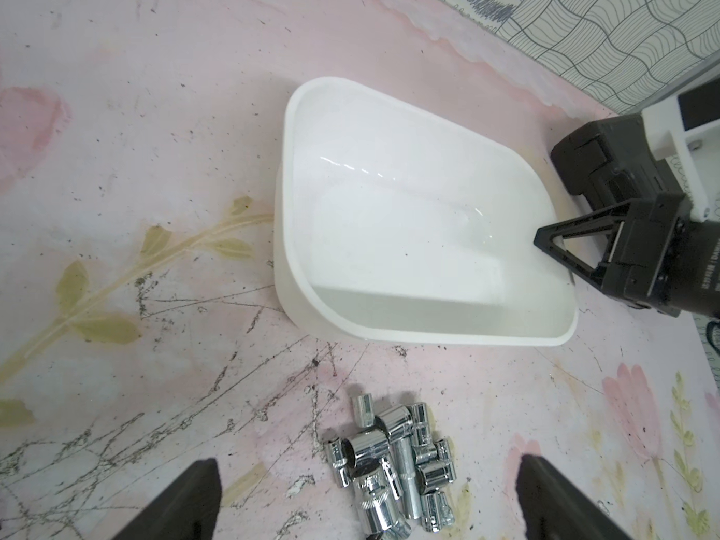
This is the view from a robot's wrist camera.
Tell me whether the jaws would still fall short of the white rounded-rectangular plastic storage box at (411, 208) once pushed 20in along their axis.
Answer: nope
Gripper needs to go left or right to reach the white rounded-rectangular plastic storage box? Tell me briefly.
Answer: The answer is right.
